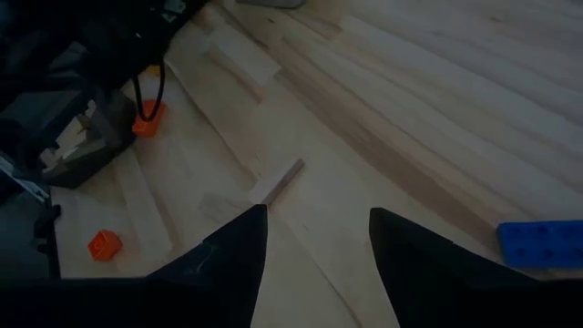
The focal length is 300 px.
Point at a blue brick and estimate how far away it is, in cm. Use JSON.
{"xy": [541, 243], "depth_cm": 21.5}
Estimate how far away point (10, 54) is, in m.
0.828
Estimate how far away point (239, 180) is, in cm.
38.3
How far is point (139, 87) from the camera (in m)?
0.587
